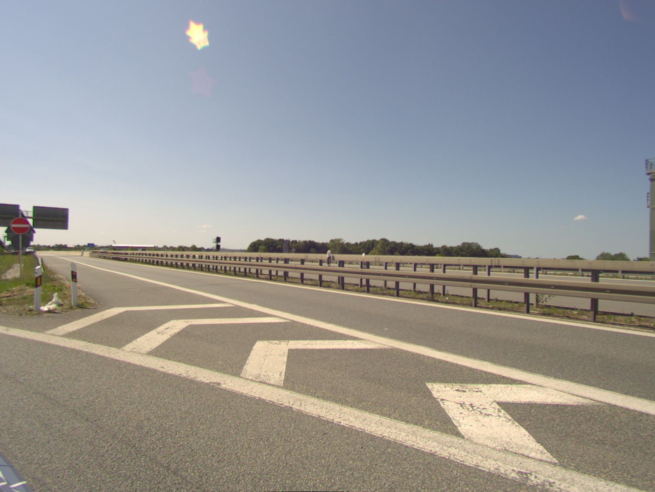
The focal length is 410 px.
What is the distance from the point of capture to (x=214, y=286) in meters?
14.9

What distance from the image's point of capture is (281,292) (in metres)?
12.8

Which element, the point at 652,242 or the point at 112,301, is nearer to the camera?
the point at 112,301

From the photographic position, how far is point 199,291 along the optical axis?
13134 millimetres

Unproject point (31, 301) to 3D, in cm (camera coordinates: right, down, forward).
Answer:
(-802, 144, 1071)

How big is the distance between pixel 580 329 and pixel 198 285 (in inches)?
476

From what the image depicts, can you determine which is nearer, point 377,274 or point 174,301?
point 174,301

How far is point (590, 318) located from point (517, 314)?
178 centimetres

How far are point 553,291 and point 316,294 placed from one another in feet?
20.4

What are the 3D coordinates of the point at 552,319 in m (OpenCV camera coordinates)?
(4.34, 1.37, 8.08)

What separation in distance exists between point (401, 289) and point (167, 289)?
27.0 feet

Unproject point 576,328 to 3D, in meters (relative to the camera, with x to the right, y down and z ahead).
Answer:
(4.27, 1.37, 7.23)

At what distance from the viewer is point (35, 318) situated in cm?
844

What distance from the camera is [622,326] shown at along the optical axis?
7815mm

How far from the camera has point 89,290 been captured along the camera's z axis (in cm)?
1310

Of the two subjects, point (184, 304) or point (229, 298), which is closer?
point (184, 304)

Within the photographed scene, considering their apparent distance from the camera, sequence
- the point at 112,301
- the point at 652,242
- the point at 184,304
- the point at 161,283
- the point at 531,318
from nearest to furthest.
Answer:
the point at 531,318 < the point at 184,304 < the point at 112,301 < the point at 161,283 < the point at 652,242

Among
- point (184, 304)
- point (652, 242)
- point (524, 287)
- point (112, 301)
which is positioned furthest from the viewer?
point (652, 242)

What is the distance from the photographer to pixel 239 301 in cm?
1036

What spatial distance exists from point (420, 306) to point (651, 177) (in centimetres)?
3907

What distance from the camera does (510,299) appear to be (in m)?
12.9

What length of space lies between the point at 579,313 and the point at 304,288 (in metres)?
7.96

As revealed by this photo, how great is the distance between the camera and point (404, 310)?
9.19 meters
